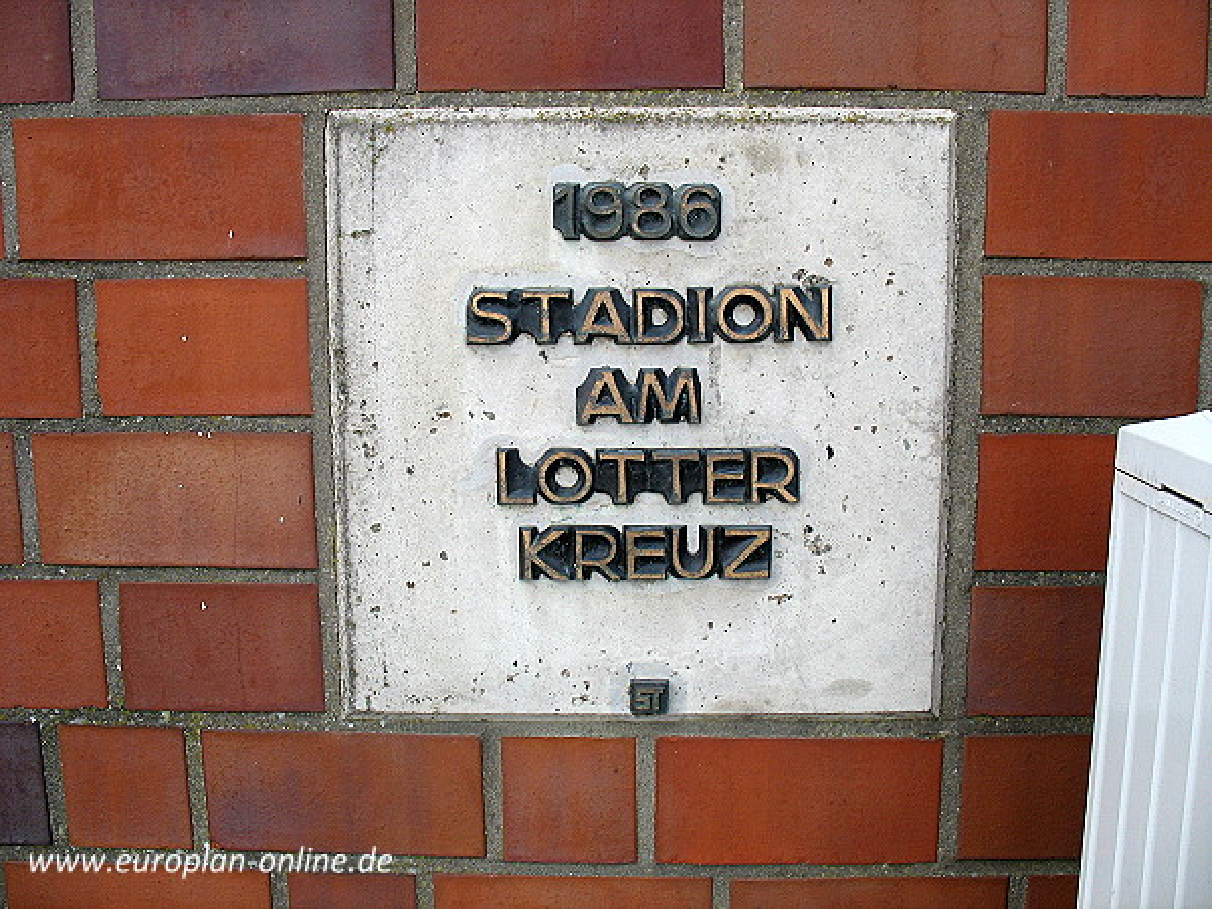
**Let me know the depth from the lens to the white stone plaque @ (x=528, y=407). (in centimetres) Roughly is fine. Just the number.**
123

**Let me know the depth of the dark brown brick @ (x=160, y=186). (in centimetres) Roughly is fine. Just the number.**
123

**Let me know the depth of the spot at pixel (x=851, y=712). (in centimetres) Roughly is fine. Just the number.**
126

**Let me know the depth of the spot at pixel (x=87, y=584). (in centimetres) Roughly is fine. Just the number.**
127

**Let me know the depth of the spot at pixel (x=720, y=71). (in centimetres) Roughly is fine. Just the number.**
120

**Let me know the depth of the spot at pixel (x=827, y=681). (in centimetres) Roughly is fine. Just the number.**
125

